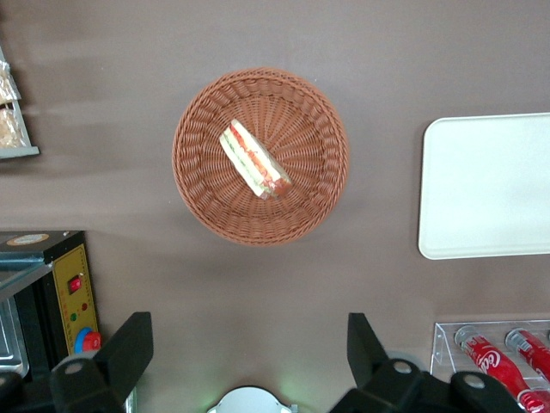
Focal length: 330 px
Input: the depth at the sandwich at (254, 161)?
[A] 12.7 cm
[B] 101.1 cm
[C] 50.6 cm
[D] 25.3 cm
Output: [C]
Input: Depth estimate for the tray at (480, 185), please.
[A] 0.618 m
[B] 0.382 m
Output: [A]
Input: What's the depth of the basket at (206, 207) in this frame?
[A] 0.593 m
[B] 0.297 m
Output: [A]
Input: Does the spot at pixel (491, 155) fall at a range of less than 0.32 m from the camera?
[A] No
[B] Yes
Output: [A]
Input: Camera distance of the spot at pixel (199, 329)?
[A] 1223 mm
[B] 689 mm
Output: [B]
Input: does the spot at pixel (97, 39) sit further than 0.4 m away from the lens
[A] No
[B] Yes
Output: [B]
